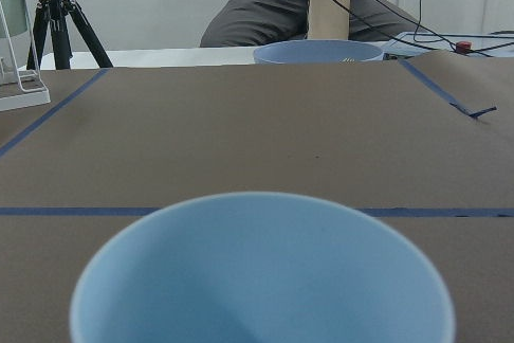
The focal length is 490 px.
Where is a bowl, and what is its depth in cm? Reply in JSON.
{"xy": [255, 289], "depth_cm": 14.4}
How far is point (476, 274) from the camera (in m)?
0.238
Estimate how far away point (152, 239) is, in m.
0.131
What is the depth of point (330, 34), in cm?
122.8
